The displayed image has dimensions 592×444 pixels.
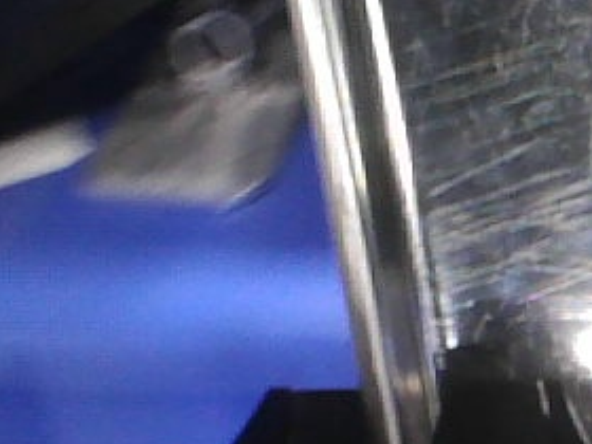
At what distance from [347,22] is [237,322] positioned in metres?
0.099

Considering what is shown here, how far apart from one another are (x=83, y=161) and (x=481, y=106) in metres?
0.406

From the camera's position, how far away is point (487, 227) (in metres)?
0.120

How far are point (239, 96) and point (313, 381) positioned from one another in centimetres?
31.5

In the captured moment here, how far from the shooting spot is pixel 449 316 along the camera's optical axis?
12.2 cm

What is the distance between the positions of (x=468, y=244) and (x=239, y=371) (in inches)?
3.79

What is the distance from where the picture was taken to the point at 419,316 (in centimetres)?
11.9

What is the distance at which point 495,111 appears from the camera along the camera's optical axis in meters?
0.115

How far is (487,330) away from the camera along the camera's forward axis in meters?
0.125

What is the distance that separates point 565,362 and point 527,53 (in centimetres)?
4.1

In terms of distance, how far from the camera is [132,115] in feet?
1.694

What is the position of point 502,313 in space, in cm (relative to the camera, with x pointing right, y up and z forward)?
(2.5, -1.1, 12.5)

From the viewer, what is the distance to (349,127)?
0.371ft

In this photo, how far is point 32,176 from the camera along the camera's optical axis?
500mm

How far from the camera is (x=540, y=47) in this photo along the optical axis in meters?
0.112

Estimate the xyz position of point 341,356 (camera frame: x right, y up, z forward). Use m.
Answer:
(0.009, -0.025, 0.198)

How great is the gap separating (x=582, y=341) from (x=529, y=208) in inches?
0.79

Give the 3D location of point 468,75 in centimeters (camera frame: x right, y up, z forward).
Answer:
(1.9, 1.6, 11.3)
